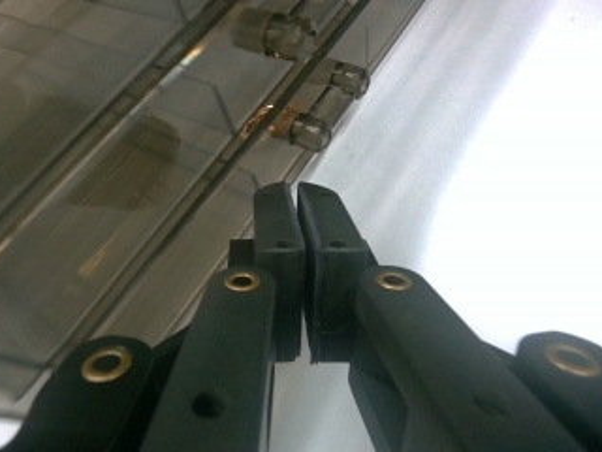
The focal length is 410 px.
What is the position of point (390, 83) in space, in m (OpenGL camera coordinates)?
(0.034, 0.055, -0.162)

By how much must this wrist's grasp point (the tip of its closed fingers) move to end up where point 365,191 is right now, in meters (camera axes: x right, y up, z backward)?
(0.022, 0.014, -0.028)

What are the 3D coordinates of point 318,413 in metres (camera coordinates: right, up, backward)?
(0.005, -0.049, -0.108)

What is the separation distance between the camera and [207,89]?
3.69 inches

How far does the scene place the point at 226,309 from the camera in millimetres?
64

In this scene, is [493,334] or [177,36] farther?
[493,334]

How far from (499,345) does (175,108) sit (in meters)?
0.10

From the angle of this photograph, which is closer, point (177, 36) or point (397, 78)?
point (177, 36)

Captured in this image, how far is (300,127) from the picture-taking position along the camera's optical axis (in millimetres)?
130

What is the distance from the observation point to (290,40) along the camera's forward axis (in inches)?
3.94

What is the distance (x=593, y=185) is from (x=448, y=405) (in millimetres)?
111

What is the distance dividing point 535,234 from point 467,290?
27 mm

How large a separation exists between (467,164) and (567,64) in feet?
0.18

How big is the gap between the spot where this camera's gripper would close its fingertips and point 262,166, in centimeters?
2.6

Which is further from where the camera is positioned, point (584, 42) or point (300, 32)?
point (584, 42)

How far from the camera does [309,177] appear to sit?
0.15 metres

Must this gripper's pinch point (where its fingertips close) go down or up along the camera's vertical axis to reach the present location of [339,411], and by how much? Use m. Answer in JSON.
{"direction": "down", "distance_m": 0.047}

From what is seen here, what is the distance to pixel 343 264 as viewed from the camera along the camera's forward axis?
78 mm

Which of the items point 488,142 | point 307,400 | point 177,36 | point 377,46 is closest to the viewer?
point 177,36

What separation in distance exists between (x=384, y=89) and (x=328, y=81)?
0.03 m

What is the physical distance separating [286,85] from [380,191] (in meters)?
0.05

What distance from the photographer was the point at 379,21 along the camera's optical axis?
15.5 cm

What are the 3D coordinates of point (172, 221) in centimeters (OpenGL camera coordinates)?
(-3.3, 0.1, -10.3)

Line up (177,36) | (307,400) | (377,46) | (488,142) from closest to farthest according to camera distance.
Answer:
1. (177,36)
2. (307,400)
3. (488,142)
4. (377,46)

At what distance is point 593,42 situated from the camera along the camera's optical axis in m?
0.16

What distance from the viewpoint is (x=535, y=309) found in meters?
0.11

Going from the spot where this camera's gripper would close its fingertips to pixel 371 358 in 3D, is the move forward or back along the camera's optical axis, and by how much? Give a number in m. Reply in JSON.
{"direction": "back", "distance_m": 0.042}
